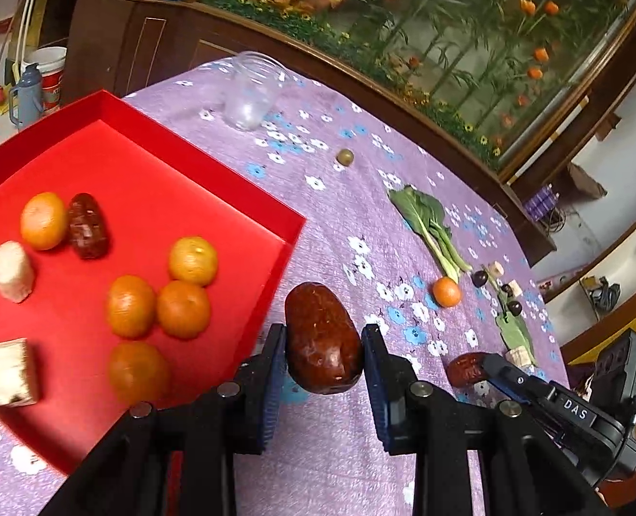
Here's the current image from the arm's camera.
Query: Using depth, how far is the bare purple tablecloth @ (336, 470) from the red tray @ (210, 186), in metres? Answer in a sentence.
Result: The distance of the bare purple tablecloth @ (336, 470) from the red tray @ (210, 186) is about 0.238 metres.
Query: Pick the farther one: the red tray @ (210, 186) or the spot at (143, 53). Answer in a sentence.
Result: Measured from the camera, the farther of the red tray @ (210, 186) and the spot at (143, 53) is the spot at (143, 53).
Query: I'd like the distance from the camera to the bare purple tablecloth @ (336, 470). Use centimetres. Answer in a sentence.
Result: The range from the camera to the bare purple tablecloth @ (336, 470) is 15.7 centimetres.
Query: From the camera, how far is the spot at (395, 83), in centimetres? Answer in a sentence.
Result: Relative to the camera, the spot at (395, 83) sits at a depth of 114.9 centimetres.
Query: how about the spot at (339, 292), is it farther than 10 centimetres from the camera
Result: yes
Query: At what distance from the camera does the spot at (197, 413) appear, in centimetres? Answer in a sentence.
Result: The z-distance from the camera to the spot at (197, 413) is 6.7 centimetres.
